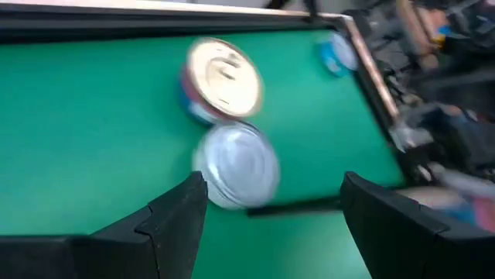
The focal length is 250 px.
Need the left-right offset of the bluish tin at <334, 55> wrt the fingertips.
The lateral offset of the bluish tin at <334, 55> from the gripper fingertips is 152mm right.

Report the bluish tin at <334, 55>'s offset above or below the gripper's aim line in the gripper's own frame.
In the eye-in-hand camera, the up/down gap between the gripper's aim and the bluish tin at <334, 55> is 48mm up.

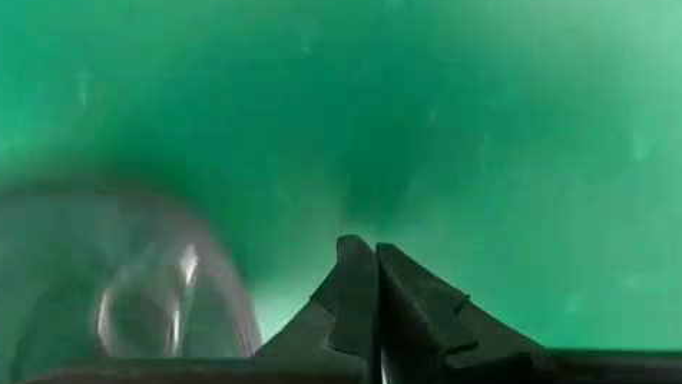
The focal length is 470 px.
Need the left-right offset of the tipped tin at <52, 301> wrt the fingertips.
The lateral offset of the tipped tin at <52, 301> from the gripper fingertips is 79mm left.

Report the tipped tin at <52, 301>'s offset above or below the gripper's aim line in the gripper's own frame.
In the eye-in-hand camera, the up/down gap between the gripper's aim and the tipped tin at <52, 301> is 13mm down.

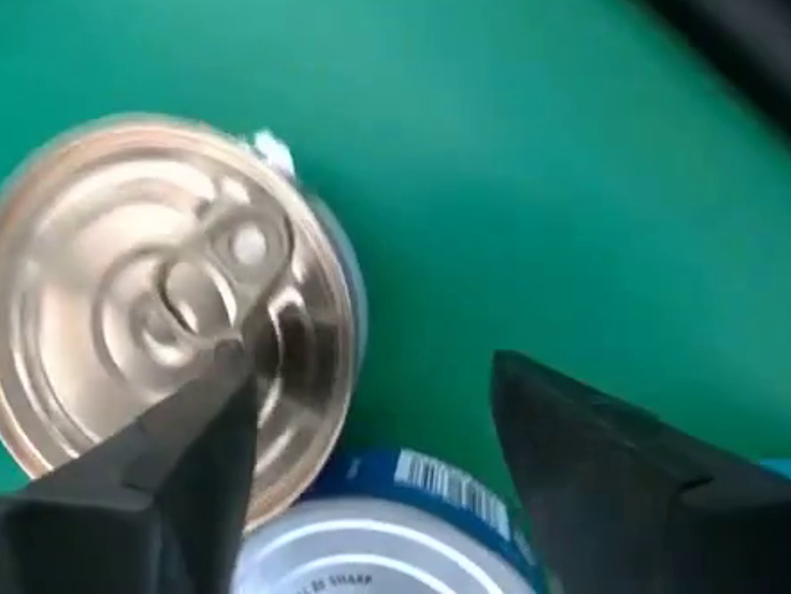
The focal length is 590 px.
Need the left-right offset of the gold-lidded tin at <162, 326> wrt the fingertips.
The lateral offset of the gold-lidded tin at <162, 326> from the gripper fingertips is 42mm left.

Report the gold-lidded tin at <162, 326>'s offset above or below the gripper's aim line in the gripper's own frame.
In the eye-in-hand camera, the up/down gap between the gripper's aim and the gold-lidded tin at <162, 326> is 4mm up.

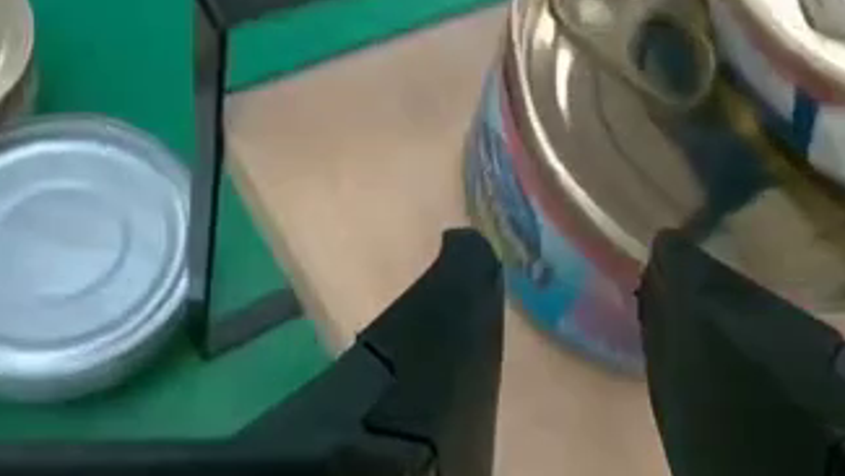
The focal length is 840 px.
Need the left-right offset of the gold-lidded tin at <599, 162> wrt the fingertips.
The lateral offset of the gold-lidded tin at <599, 162> from the gripper fingertips is 7mm right.

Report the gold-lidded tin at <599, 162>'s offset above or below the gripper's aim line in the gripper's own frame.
In the eye-in-hand camera, the up/down gap between the gripper's aim and the gold-lidded tin at <599, 162> is 6mm up.

